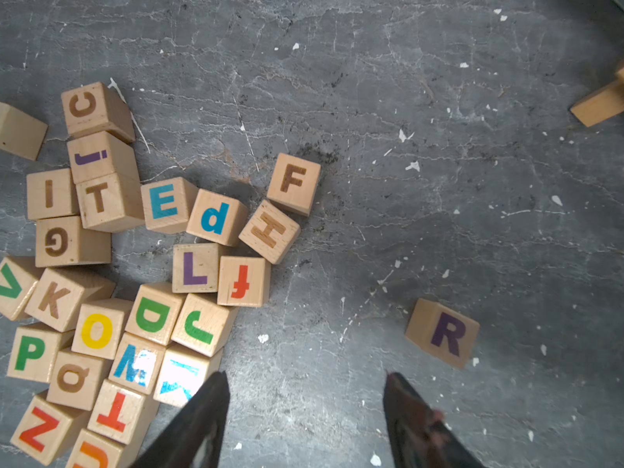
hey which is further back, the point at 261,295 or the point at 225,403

point at 261,295

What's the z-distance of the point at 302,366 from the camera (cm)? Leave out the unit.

19.3

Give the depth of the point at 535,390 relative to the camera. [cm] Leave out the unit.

19.0

